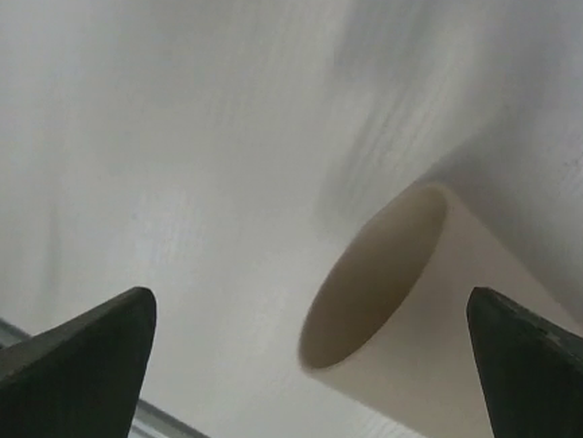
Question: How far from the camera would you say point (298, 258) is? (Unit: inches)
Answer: Roughly 10.2 in.

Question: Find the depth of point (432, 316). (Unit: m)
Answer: Roughly 0.174 m.

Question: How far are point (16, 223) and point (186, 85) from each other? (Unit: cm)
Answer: Roughly 16.5 cm.

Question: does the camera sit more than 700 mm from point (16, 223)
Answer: No.

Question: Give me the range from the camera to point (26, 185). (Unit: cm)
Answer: Roughly 30.2 cm.

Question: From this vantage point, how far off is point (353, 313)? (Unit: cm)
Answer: Roughly 22.5 cm.

